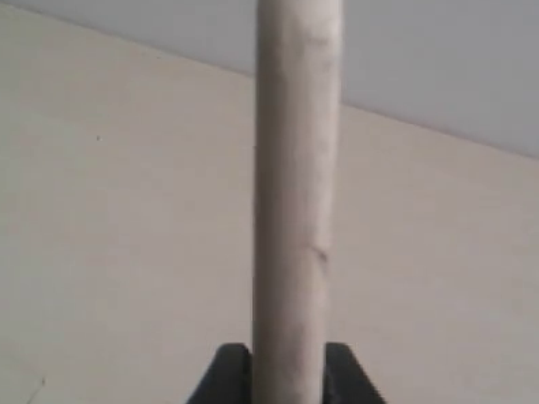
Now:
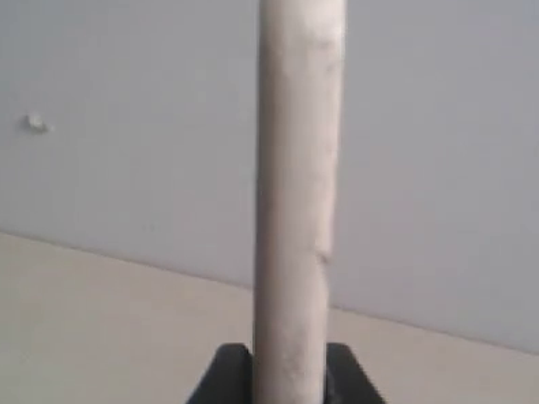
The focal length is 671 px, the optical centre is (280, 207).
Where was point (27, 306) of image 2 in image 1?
[96, 85]
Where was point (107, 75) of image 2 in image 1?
out of view
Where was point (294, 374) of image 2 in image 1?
moved
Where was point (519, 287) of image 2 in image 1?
out of view
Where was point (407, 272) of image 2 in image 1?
out of view
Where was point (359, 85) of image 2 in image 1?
out of view
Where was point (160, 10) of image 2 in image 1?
out of view
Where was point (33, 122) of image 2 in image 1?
out of view
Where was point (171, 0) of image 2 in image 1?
out of view
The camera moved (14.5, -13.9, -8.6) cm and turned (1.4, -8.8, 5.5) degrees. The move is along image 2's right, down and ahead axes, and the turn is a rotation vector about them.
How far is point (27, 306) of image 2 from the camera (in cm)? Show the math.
In image 1: (96, 85)
Lens distortion: small
With the camera's turn undone = (96, 85) rotated by (-1.4, 8.8, -5.5) degrees = (194, 118)
Parallax in y = 118 - 306 = -188 px
Pixels from centre = 118 - 207 = -89 px
Depth = (focal length * move down - pixels from centre * move ahead) / parallax = (671 * (-13.9) - (-89) * (-8.6)) / (-188) = (-9326.9 - 765.4) / (-188) = -10092.3 / (-188) = 53.7 cm
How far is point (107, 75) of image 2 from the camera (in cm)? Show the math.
In image 1: out of view, so can't triangulate
Depth by eye ≈ 47.0 cm
